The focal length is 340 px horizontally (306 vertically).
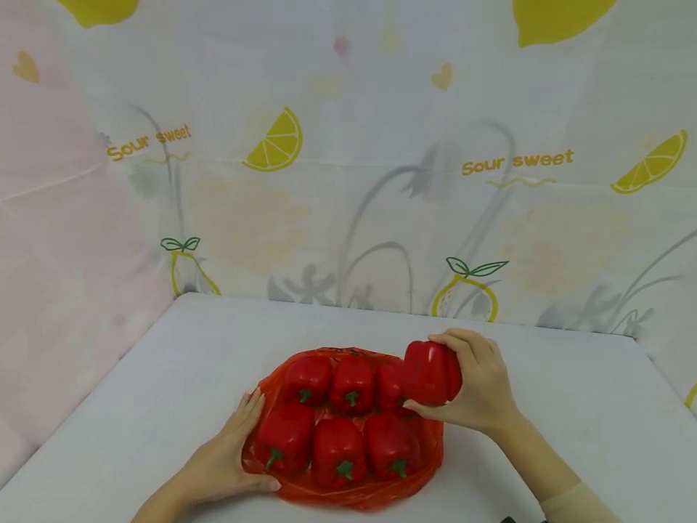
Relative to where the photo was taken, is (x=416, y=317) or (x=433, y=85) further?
(x=416, y=317)

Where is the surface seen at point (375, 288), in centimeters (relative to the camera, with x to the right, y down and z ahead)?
(5.5, 6.1, 69.5)

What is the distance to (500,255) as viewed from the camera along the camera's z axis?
0.609 m

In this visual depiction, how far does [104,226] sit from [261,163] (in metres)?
0.270

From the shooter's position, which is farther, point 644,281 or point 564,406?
point 644,281

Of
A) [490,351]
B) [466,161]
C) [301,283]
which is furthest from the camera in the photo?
[301,283]

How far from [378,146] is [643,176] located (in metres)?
0.413

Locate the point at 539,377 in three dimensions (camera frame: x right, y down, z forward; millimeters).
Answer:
(345, 232, 593)

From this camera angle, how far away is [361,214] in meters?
0.605

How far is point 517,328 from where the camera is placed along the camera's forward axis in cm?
68.3

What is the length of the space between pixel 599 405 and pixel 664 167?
0.427 m

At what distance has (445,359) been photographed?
379 millimetres

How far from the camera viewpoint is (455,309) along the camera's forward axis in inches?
27.32

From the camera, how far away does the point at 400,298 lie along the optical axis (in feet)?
2.311

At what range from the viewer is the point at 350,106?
495mm

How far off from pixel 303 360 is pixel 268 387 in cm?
6.6

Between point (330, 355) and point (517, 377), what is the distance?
342 mm

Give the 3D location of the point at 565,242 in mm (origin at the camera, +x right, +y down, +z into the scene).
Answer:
(382, -37, 575)

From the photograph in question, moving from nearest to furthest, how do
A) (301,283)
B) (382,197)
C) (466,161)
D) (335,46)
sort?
(335,46), (466,161), (382,197), (301,283)

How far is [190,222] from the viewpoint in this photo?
68.6cm

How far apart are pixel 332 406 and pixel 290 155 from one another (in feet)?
1.442

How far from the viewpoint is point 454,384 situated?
0.369 m

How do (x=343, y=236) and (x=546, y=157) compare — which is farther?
(x=343, y=236)
